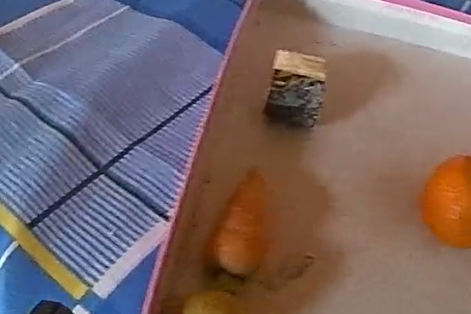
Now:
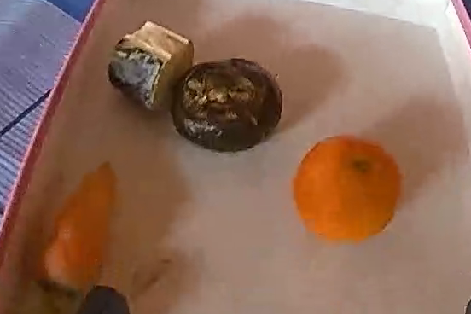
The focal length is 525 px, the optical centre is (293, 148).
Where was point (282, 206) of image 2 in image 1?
[406, 216]
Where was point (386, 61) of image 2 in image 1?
out of view
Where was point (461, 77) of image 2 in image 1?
out of view
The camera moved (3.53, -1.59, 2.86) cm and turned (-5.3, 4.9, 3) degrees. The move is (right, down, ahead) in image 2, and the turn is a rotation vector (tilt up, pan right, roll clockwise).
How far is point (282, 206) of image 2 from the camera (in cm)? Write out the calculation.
Match in image 1: (406, 216)
Lens distortion: small
Without the rotation = (406, 216) rotated by (5.3, -4.9, -3) degrees = (361, 162)
Shift in x = 361 - 282 = 79 px
Pixels from centre = 361 - 293 = 68 px
Depth = (focal length × move right - pixels from centre × move ahead) / shift = (525 × 3.53 - 68 × 2.86) / 79 = (1853.25 - 194.48) / 79 = 1658.77 / 79 = 21.0 cm
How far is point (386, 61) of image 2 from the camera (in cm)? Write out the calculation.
Match in image 1: out of view, so can't triangulate
Depth by eye ≈ 27.2 cm
